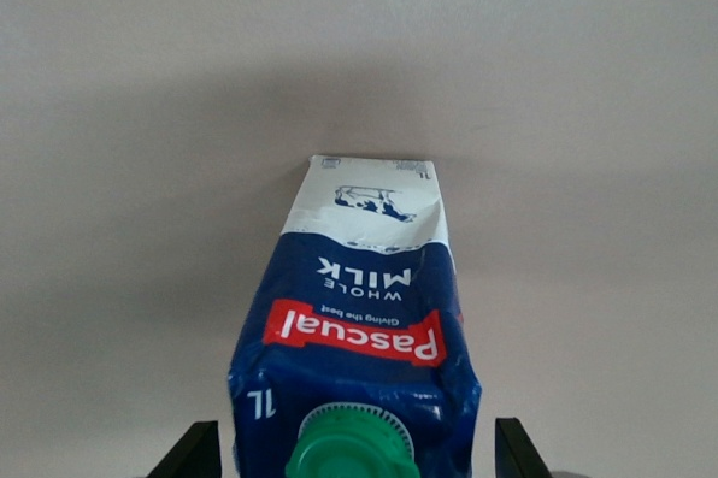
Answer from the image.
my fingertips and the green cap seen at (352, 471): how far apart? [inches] 1.8 in from the fingertips.
